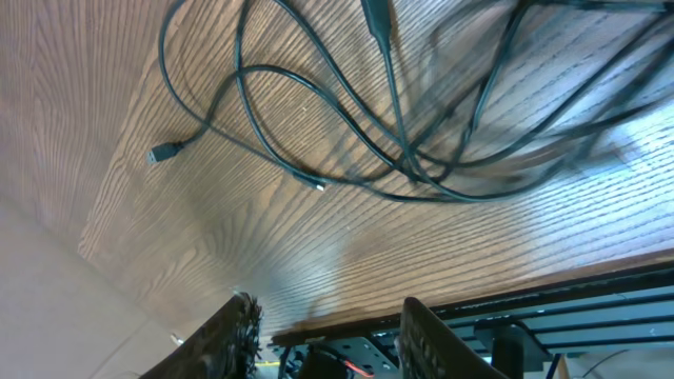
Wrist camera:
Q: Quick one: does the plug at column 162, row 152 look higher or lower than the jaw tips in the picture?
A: higher
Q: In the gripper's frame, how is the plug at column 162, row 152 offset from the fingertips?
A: 19.1 centimeters to the left, 4.9 centimeters down, 28.5 centimeters forward
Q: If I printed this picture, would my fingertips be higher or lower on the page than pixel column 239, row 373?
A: higher
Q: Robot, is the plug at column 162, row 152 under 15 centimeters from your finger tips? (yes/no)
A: no
